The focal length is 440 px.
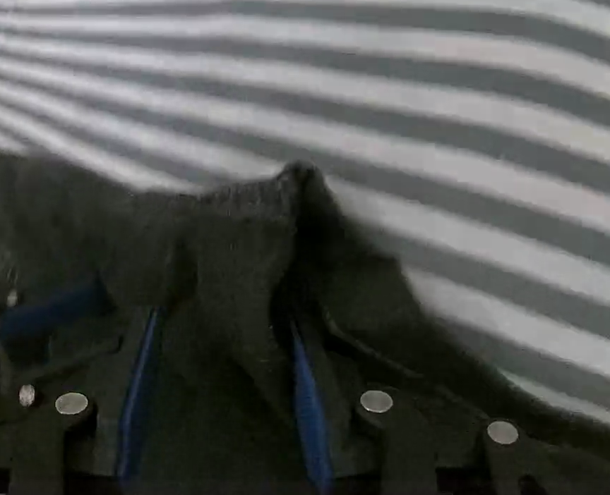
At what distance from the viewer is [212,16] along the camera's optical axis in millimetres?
164

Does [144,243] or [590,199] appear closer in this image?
[590,199]

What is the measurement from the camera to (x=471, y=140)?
12.1 cm

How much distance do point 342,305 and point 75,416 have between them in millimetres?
77

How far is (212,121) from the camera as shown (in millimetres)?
161

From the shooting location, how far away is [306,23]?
14.5cm

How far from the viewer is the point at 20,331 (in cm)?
16.8

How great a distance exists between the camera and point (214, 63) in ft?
0.530

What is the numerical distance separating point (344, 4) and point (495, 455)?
5.67 inches

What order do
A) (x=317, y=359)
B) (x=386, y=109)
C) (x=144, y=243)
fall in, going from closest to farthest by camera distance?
(x=317, y=359) → (x=386, y=109) → (x=144, y=243)

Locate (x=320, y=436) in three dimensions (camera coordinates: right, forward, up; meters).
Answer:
(0.004, 0.085, -0.039)

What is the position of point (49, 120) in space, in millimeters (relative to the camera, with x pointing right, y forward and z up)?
(-146, 212, 73)

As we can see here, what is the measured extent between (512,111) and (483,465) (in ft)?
0.311

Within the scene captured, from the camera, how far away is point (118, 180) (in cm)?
18.1

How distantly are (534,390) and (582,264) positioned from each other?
0.037 meters

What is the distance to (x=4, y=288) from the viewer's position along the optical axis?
0.617ft

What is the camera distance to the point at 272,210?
137 mm

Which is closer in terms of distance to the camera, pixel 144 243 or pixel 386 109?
pixel 386 109

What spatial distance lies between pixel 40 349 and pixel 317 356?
0.144 metres

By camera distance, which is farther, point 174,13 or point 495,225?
point 174,13

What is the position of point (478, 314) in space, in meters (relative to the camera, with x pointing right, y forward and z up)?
(0.050, 0.118, -0.020)

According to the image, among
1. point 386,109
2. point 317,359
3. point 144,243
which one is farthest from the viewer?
point 144,243

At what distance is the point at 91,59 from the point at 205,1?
8.0 centimetres
